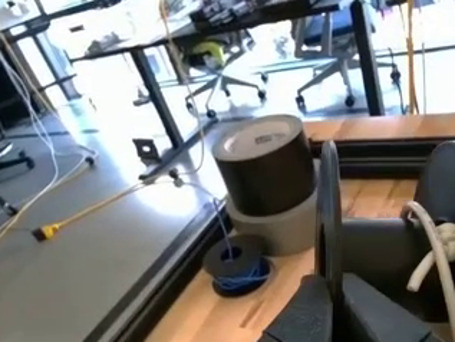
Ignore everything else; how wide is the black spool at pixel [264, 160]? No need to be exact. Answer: 10 centimeters
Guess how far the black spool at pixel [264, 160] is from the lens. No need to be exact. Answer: 48 centimeters
